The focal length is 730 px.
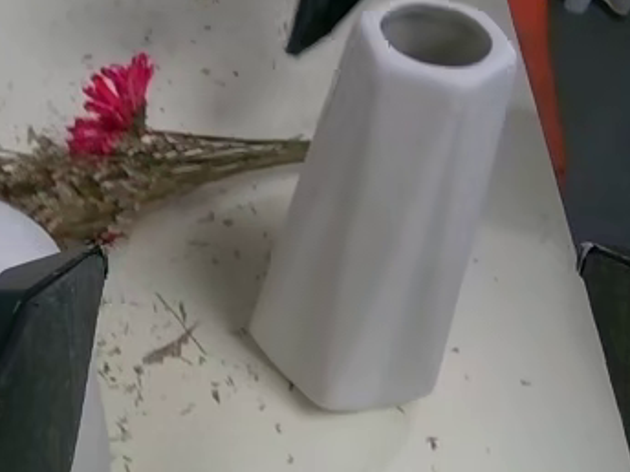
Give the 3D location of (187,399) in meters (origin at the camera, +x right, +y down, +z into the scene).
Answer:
(-0.046, 0.060, 0.262)

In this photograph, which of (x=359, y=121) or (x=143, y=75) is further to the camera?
(x=143, y=75)

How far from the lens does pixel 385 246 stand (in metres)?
0.209

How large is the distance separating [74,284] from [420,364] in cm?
18.3

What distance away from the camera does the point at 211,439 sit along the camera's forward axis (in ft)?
0.830

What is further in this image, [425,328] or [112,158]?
[112,158]

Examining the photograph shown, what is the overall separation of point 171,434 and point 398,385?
3.22 inches

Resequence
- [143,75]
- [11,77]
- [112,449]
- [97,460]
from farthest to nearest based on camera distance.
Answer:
[11,77] > [143,75] > [112,449] > [97,460]

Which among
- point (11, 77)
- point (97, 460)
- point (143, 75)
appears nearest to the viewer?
point (97, 460)

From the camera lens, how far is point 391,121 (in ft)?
0.611

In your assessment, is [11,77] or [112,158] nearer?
[112,158]

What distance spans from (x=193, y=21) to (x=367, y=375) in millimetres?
258

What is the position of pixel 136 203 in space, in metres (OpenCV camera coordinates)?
(-0.066, -0.012, 0.266)

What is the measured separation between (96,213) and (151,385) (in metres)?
0.066

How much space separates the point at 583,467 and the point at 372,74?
172mm

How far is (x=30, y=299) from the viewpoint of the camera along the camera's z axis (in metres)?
0.077

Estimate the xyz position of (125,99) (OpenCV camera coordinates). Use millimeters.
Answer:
(-74, -53, 277)

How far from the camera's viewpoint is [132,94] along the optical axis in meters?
0.278

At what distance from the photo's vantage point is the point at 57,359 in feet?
0.273

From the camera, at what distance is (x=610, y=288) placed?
9.6 cm

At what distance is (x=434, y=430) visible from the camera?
0.880ft

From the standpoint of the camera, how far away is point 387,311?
0.226 m

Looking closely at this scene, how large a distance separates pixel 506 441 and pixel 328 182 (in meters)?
0.129
